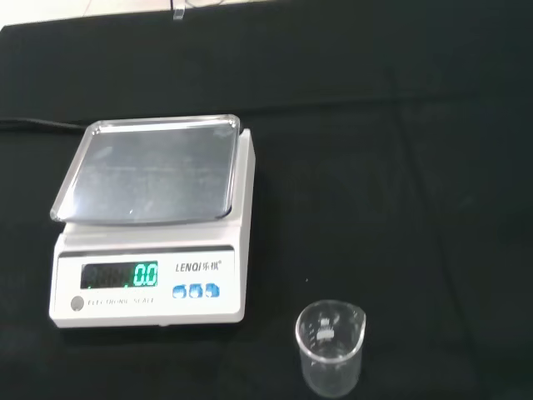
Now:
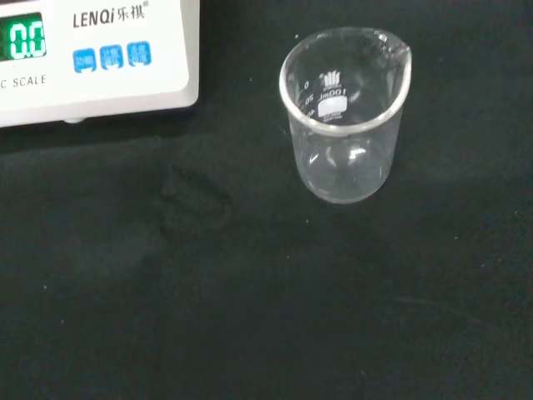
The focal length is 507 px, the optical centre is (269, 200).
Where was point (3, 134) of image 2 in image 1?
[119, 330]
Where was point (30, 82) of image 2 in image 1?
[144, 301]
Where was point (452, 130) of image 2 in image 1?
[397, 354]
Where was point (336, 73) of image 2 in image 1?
[327, 319]
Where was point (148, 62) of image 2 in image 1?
[217, 295]
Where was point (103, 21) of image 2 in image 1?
[194, 269]
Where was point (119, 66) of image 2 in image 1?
[199, 296]
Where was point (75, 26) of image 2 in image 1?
[176, 270]
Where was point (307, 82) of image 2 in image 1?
[311, 324]
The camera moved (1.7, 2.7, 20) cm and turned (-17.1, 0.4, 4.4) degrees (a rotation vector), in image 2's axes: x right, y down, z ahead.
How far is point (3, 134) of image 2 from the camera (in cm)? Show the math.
Same point in image 1: (119, 330)
Lens distortion: small
Corrected for the turn = (119, 330) rotated by (17.1, -0.4, -4.4) degrees = (125, 187)
Disparity in x = 125 - 3 = 122 px
Pixels from centre = 125 - 269 = -144 px
Depth = (focal length * move right - pixels from centre * move ahead) / disparity = (507 * 1.7 - (-144) * 20) / 122 = (861.9 - (-2880)) / 122 = 3741.9 / 122 = 30.7 cm
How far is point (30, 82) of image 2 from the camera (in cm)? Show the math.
Same point in image 1: (144, 301)
Lens distortion: small
Corrected for the turn = (144, 301) rotated by (17.1, -0.4, -4.4) degrees = (145, 158)
Disparity in x = 145 - 30 = 115 px
Pixels from centre = 145 - 269 = -124 px
Depth = (focal length * move right - pixels from centre * move ahead) / disparity = (507 * 1.7 - (-124) * 20) / 115 = (861.9 - (-2480)) / 115 = 3341.9 / 115 = 29.1 cm
